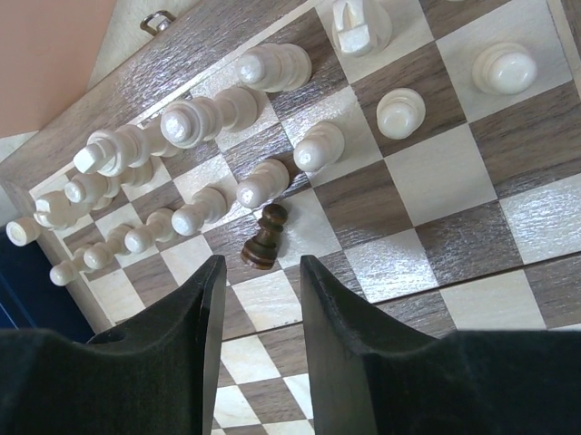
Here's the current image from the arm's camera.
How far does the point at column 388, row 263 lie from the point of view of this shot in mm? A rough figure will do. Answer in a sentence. The camera is separated from the point at column 388, row 263 by 165 millimetres.
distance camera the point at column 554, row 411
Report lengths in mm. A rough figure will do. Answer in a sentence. From the lens, the point at column 554, row 411 is about 31 millimetres away.
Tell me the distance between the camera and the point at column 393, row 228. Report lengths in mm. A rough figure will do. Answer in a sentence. The estimated depth of the point at column 393, row 228 from the camera is 160 millimetres.
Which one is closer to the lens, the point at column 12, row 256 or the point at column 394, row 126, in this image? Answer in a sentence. Between the point at column 12, row 256 and the point at column 394, row 126, the one more in the foreground is the point at column 394, row 126.
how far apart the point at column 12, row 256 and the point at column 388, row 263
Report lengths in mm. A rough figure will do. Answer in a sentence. The direct distance between the point at column 12, row 256 and the point at column 388, row 263 works out to 209 millimetres.
